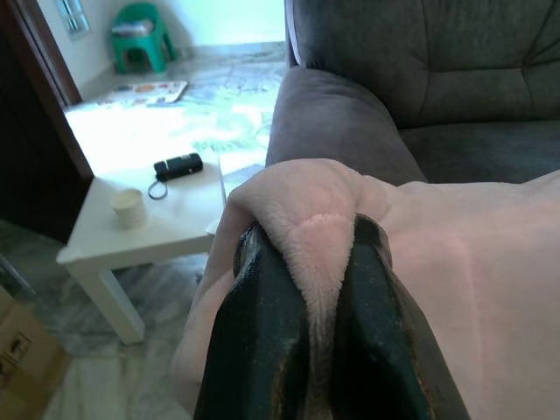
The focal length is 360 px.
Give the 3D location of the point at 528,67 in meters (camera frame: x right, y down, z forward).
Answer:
(0.579, -0.337, 0.841)

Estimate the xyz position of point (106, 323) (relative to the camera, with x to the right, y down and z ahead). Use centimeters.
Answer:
(-50.5, 32.3, 100.9)

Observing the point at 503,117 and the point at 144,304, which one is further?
the point at 144,304

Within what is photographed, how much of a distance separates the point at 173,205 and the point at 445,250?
2.603 feet

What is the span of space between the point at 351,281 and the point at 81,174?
40.60 inches

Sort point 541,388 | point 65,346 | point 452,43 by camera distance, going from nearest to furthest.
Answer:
point 541,388, point 452,43, point 65,346

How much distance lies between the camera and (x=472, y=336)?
9.2 cm

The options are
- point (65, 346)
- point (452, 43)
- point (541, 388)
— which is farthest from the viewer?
point (65, 346)

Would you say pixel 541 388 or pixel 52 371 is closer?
pixel 541 388

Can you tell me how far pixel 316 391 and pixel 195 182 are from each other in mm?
881

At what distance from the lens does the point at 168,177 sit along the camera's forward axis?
91.6 centimetres

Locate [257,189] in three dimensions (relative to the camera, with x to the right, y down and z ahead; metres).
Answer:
(-0.006, -0.005, 0.080)

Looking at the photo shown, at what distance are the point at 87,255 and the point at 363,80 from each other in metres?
0.72

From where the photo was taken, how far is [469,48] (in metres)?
0.81

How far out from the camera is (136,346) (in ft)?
3.09

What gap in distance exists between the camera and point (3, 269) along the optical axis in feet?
3.52

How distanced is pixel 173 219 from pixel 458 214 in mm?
741

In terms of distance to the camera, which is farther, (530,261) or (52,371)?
(52,371)

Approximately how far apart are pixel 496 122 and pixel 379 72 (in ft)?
1.02

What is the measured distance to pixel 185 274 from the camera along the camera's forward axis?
1104mm

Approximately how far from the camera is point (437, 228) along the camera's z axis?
11.6 centimetres

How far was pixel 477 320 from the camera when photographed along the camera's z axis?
0.308 feet

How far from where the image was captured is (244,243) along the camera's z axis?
0.251 feet
